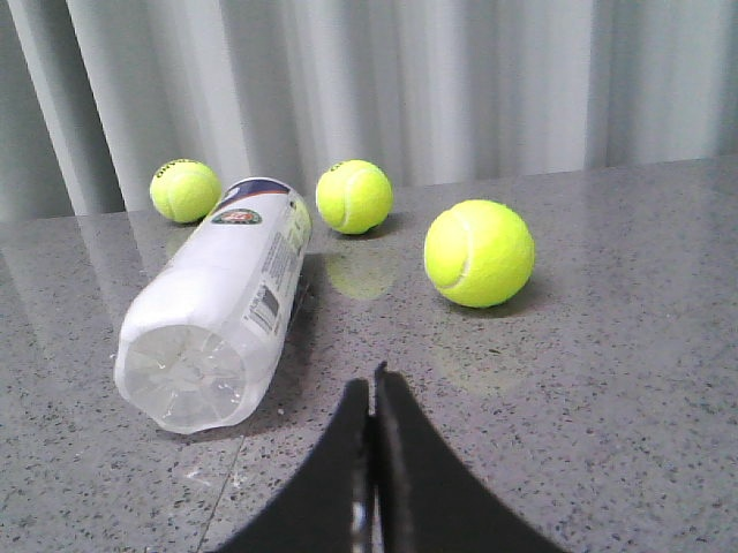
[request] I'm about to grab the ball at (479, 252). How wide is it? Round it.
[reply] The span of the ball at (479, 252) from edge to edge is 7 cm.
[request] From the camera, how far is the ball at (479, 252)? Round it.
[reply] The distance from the camera to the ball at (479, 252) is 33 cm.
